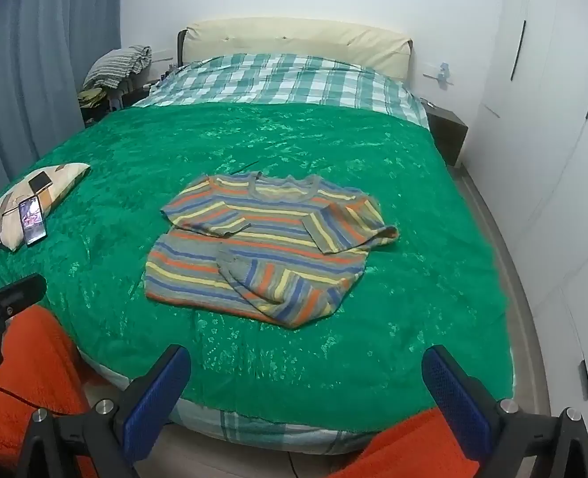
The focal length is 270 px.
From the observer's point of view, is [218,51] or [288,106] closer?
[288,106]

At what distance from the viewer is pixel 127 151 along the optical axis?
78.6 cm

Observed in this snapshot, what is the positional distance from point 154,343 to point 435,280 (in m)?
0.477

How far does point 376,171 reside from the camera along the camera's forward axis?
2.271 feet

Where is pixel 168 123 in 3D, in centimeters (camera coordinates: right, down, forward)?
(-52.5, -49.3, 98.2)

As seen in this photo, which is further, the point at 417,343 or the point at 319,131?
the point at 319,131

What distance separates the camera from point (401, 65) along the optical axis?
4.633ft

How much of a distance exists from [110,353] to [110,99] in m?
2.313

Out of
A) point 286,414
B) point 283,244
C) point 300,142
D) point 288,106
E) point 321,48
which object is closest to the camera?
point 286,414

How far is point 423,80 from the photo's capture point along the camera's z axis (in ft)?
5.078

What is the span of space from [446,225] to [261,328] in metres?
0.454

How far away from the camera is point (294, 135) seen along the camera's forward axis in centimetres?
86.0

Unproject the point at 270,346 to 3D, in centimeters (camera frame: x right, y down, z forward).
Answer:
(-3.4, 14.6, 34.9)

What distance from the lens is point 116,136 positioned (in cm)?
90.7

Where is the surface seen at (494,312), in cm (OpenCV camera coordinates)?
(36.3, 12.5, 38.2)

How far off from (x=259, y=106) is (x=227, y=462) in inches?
52.11

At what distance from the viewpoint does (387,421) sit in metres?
0.291

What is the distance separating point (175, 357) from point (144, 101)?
71.37 inches

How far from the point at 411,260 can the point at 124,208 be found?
25.22 inches

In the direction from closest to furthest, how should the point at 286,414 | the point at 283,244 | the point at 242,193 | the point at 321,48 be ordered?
the point at 286,414 < the point at 283,244 < the point at 242,193 < the point at 321,48

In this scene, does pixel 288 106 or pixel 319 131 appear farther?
pixel 288 106

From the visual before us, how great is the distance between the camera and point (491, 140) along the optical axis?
1361 mm

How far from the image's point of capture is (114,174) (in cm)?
67.7
